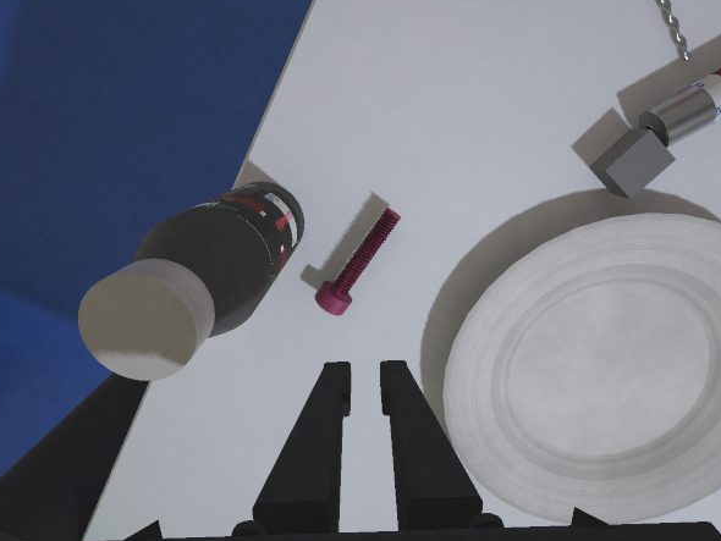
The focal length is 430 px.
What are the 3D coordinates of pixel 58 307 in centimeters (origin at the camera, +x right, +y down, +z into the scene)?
(-73.3, 8.9, 105.8)

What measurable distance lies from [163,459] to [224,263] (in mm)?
219

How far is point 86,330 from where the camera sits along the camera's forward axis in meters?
0.111

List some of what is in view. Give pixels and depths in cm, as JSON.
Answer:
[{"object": "bottle", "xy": [191, 281], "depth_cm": 11.6}, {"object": "bolt", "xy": [339, 290], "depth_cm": 22.9}, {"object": "plate", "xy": [614, 370], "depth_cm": 25.0}, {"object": "block", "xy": [632, 163], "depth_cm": 20.0}, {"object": "battery", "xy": [706, 100], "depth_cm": 18.7}]

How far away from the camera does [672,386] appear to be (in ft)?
0.827

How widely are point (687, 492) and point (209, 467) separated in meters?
0.303

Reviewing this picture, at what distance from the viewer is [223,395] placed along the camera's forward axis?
10.60 inches

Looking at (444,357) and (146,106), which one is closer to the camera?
(444,357)

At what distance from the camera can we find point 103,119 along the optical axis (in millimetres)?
912

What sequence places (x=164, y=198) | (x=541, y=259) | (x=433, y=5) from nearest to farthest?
(x=433, y=5), (x=541, y=259), (x=164, y=198)

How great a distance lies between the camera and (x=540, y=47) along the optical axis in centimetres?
20.0

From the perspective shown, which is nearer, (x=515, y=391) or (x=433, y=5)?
(x=433, y=5)

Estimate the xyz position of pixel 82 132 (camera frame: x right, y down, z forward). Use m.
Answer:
(-0.594, -0.296, 0.923)

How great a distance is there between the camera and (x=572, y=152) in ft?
0.706

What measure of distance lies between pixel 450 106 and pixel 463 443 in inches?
7.53

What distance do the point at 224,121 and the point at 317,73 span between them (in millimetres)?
777

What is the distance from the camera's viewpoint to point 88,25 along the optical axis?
855 millimetres

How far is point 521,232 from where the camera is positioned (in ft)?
0.754
